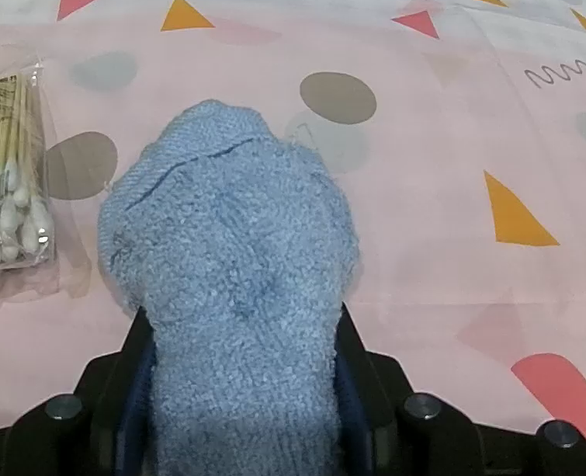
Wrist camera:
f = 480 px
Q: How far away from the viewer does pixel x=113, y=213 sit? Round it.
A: 0.12 metres
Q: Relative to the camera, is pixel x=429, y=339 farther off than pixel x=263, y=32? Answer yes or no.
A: No
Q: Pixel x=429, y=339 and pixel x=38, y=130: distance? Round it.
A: 0.15 metres
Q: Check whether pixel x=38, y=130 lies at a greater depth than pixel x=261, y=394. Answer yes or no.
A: Yes
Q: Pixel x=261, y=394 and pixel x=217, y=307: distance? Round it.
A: 0.02 metres
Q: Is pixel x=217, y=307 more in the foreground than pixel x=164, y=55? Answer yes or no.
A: Yes
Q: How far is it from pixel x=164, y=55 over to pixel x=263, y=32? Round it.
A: 0.05 metres
